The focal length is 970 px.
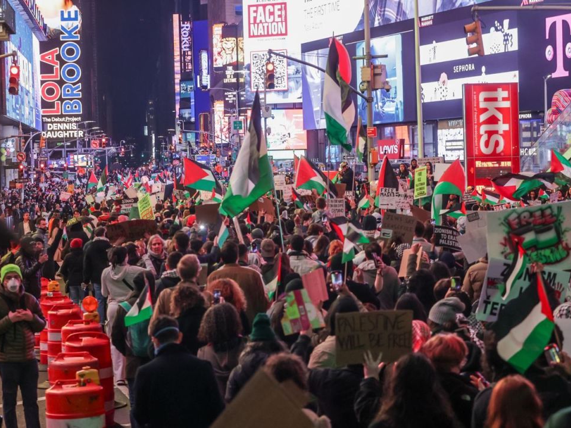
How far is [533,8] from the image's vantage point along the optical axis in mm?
17263

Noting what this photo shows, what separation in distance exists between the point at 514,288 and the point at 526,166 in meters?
34.6

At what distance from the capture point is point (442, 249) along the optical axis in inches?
485

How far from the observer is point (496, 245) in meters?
6.86

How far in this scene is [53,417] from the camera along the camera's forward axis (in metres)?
8.45

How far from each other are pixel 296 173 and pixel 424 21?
1718 inches

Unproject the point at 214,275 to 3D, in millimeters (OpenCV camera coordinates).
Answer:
(-685, 588, 9271)

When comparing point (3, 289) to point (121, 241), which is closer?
point (3, 289)

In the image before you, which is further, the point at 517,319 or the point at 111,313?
the point at 111,313

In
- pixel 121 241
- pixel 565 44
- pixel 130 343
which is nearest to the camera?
pixel 130 343

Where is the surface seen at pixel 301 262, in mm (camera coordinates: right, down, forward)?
(174, 528, 10452)

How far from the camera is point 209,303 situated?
788 centimetres

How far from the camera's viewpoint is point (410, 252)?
10474mm

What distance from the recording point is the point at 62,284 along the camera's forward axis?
23.1 metres

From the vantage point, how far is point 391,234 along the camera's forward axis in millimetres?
12060

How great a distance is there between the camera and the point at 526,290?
17.4ft

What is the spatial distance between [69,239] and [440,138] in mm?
46424

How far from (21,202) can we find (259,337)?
52.1m

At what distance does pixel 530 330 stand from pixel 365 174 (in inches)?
2028

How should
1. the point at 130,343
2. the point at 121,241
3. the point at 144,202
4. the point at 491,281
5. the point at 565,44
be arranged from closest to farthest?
the point at 491,281 → the point at 130,343 → the point at 121,241 → the point at 144,202 → the point at 565,44

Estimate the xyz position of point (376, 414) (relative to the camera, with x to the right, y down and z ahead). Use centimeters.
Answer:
(48, 106, 511)

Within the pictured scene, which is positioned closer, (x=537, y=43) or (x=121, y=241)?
(x=121, y=241)

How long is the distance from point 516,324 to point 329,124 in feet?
48.0
